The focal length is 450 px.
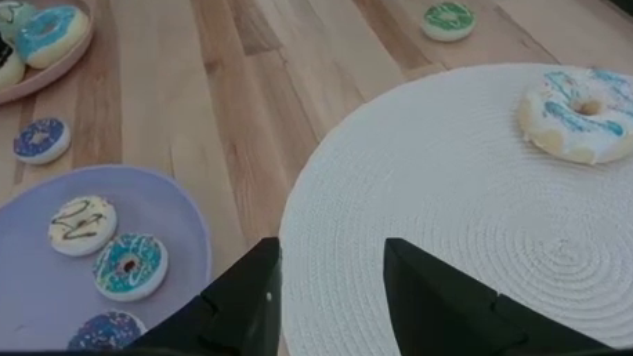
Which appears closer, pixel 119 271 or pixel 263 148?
pixel 119 271

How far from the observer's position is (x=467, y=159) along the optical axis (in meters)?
0.347

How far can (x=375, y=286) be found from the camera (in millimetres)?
289

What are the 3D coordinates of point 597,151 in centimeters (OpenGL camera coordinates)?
(19.0, 1.8, -31.5)

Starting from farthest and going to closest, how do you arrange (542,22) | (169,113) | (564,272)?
(542,22)
(169,113)
(564,272)

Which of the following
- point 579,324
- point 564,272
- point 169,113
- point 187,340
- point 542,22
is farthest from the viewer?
point 542,22

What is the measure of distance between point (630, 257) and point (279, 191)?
233mm

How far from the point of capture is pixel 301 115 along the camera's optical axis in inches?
15.59

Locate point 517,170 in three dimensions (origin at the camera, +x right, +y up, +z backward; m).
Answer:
(0.146, 0.005, -0.337)

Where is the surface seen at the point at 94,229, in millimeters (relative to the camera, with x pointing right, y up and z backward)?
(-158, -37, -312)

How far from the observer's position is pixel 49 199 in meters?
0.333

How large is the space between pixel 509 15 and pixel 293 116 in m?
0.243

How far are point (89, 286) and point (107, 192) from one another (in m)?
0.073

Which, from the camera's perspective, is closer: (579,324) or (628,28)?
(579,324)

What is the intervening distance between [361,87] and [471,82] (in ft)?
0.311

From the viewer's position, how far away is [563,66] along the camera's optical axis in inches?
15.88

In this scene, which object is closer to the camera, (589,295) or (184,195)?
(589,295)

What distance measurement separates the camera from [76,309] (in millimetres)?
290

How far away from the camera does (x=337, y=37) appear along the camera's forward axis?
0.462 meters

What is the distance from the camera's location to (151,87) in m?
0.440

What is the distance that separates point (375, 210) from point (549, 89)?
0.159 meters

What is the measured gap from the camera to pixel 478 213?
1.041 ft

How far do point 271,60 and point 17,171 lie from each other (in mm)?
256
